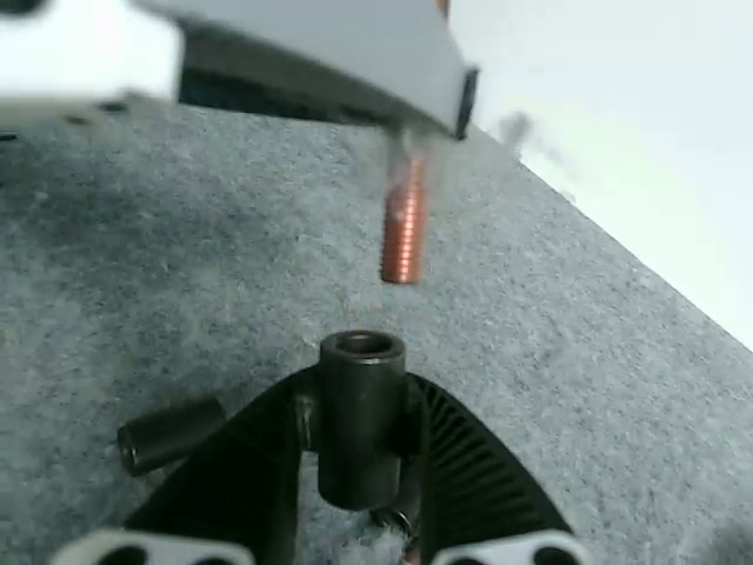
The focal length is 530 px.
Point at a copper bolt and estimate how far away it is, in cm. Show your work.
Position in the image: (401, 252)
Endpoints: (401, 282), (410, 159)
Size in the image = √((410 − 401)² + (282 − 159)²) = 123 px
Actual size ≈ 2.5 cm
Depth = focal length × actual size / size in the image = 530 × 2.5 / 123 = 10.8 cm
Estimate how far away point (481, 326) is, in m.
0.315
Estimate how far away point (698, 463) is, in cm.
31.2
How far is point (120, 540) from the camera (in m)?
0.069
